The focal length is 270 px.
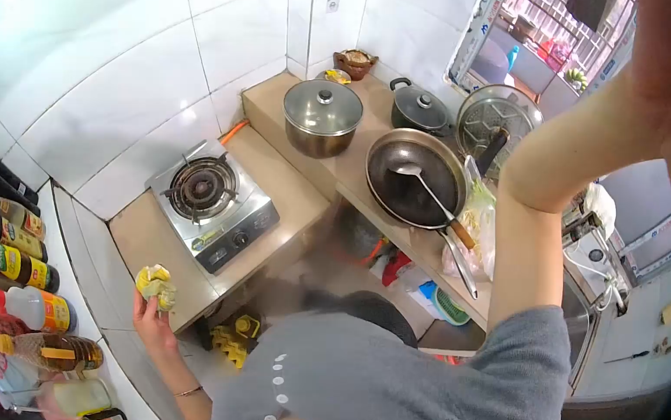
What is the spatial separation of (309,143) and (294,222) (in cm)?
26.1

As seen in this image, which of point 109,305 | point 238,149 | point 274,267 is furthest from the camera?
point 274,267

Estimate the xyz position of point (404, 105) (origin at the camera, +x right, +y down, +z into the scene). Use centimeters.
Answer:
(24.3, -35.3, 84.6)

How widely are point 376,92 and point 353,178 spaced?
381 millimetres

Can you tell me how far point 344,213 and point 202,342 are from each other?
75.1 cm

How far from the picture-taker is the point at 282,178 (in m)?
0.899

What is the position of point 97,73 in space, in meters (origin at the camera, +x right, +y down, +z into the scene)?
(-0.578, -0.316, 0.389)

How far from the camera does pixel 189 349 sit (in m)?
0.700

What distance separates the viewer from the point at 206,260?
711mm

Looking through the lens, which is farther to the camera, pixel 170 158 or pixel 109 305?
pixel 170 158

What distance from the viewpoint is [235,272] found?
0.770 meters

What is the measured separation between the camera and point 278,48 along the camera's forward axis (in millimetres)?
817

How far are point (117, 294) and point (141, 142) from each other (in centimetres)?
50.8

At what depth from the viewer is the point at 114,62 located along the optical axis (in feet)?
1.341

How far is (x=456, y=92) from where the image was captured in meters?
0.797

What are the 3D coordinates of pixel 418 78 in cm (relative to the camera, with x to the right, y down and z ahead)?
(32.2, -48.4, 88.2)

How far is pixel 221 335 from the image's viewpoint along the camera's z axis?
0.986 metres

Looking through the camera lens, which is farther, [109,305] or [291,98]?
[291,98]

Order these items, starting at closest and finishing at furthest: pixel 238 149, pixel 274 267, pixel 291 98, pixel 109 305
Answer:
pixel 109 305
pixel 291 98
pixel 238 149
pixel 274 267

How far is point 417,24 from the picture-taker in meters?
0.707

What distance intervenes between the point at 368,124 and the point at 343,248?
2.017 ft

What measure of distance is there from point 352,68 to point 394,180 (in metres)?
0.481

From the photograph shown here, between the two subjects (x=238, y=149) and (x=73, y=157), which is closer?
(x=73, y=157)
